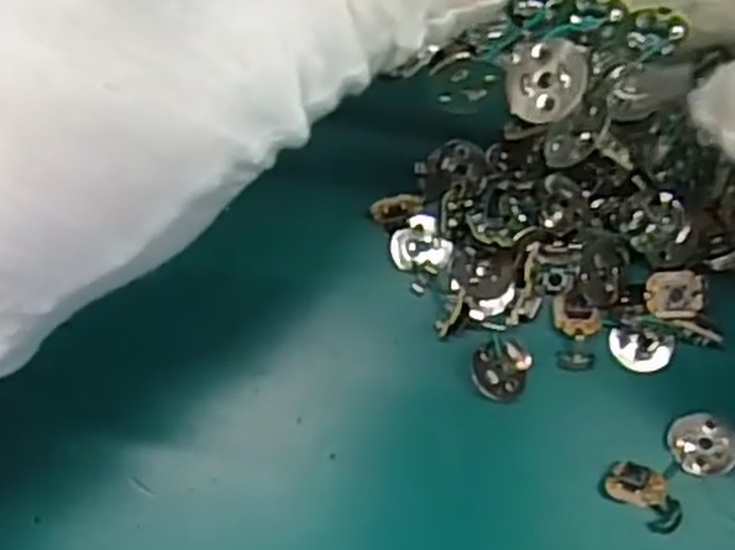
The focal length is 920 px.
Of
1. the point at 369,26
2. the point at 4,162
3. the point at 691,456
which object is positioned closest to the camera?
the point at 4,162

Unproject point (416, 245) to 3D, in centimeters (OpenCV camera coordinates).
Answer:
(1.3, -0.8, 23.7)

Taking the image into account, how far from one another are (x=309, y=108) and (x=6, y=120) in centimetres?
4.6

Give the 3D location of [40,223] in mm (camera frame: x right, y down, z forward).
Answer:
(-48, -8, 136)

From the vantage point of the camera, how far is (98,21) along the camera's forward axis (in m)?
0.13

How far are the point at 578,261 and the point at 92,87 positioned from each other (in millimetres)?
135

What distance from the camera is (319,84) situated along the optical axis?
150mm

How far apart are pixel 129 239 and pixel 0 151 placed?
23mm

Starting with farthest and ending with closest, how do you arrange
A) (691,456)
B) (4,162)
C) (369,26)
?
(691,456)
(369,26)
(4,162)

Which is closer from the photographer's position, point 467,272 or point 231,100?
point 231,100

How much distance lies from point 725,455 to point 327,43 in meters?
0.14

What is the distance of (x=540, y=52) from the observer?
16.7cm

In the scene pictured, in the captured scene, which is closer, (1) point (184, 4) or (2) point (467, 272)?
(1) point (184, 4)

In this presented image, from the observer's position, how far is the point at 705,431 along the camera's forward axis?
0.23 meters

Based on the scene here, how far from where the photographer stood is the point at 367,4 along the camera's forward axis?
0.15 meters

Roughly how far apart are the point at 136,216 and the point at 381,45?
0.05 m

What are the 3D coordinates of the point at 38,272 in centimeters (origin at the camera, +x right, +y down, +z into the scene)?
(-5.0, 0.0, 14.1)

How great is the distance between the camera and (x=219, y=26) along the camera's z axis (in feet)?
0.46

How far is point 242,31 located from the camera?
0.468 ft

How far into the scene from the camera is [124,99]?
5.23 inches

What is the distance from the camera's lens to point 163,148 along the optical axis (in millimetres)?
137
